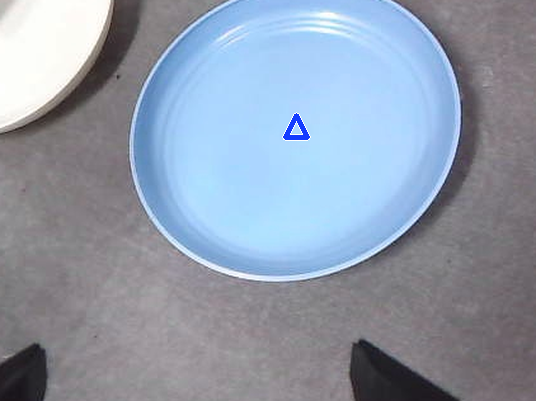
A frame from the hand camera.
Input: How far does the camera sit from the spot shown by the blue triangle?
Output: 37.3 cm
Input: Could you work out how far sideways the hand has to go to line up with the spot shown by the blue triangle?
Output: right 6.4 cm
